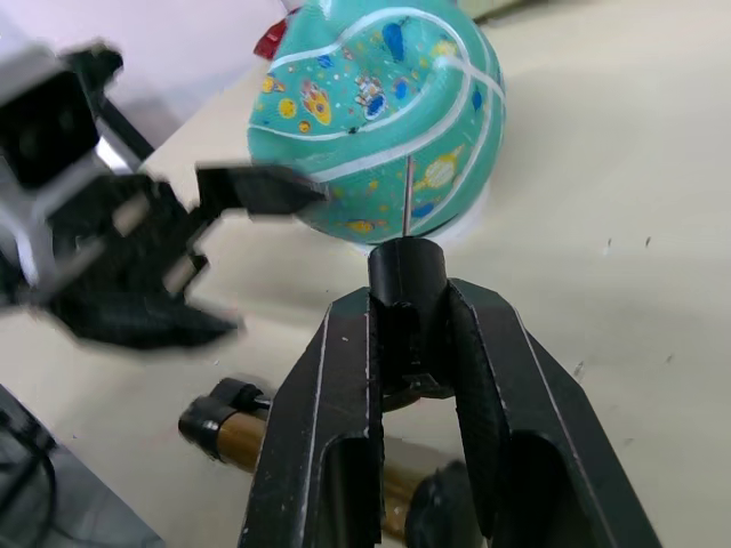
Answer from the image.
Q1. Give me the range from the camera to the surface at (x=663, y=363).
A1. 19.5 cm.

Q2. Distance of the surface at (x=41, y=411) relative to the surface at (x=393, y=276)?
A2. 44.0 cm.

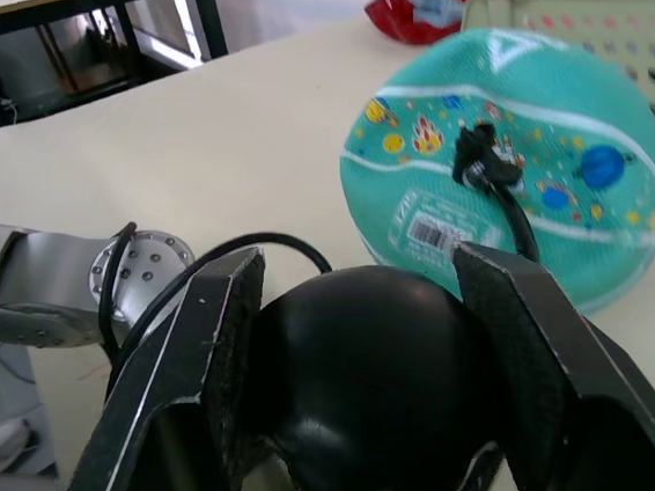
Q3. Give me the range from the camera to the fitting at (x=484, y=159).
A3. 21.5 cm.

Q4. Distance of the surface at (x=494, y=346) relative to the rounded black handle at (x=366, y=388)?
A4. 2.5 cm.

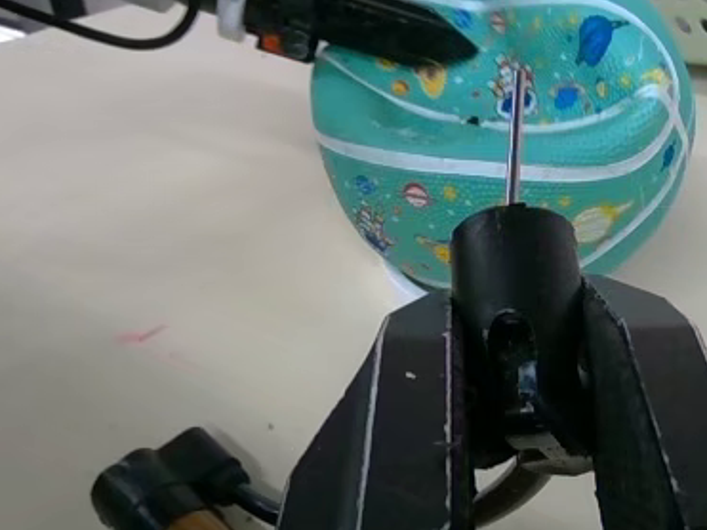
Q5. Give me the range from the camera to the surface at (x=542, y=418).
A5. 8.0 cm.

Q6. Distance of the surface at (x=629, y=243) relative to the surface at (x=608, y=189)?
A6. 3.5 cm.

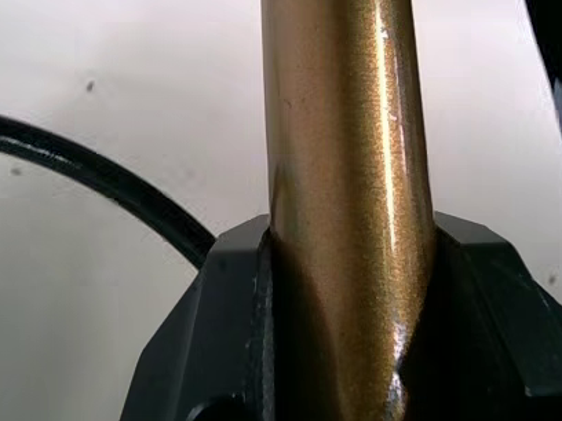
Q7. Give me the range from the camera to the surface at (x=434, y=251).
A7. 7.6 cm.

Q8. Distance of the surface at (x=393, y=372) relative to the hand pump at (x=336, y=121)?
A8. 3.4 cm.

